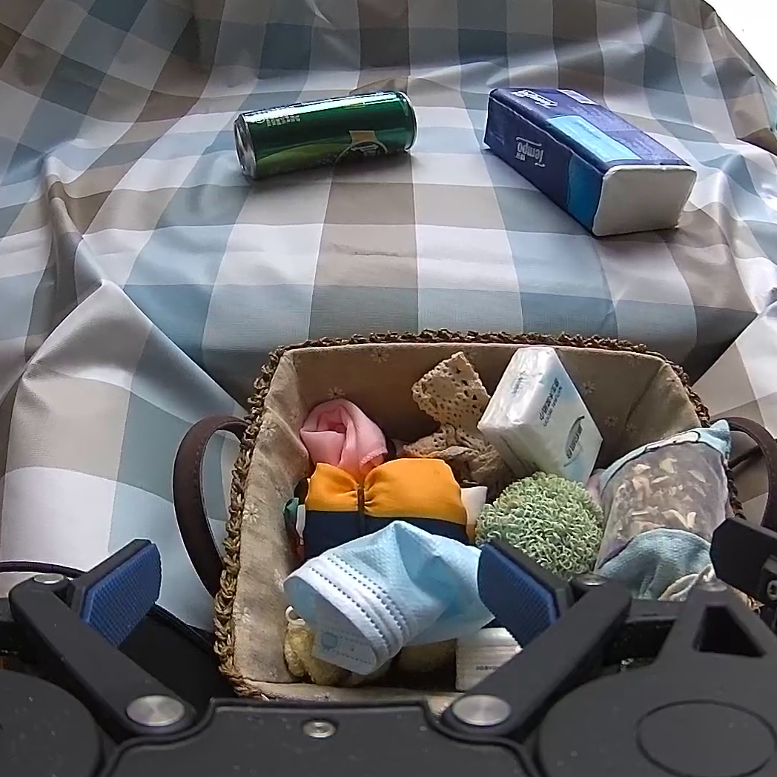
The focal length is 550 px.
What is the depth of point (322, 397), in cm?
30.2
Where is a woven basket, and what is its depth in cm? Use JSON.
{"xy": [241, 498], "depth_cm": 24.2}
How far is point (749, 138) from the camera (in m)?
0.481
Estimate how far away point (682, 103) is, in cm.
52.2
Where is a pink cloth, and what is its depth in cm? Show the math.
Location: (342, 436)
Edges: (307, 452), (374, 423)
Span in the image = √((374 - 307)² + (452 - 423)²) = 73 px
True span ≈ 3.9 cm
Depth = focal length · true span / span in the image = 550 · 3.9 / 73 = 29.4 cm
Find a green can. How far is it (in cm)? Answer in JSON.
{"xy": [328, 133], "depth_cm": 39.4}
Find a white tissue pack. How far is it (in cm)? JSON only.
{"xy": [542, 418], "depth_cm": 24.9}
